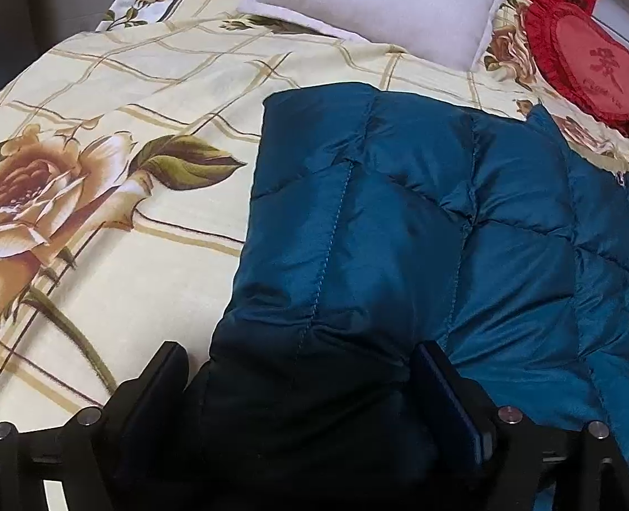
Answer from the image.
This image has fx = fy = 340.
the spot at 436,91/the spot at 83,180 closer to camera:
The spot at 83,180
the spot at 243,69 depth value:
27.0 cm
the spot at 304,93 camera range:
18.7 cm
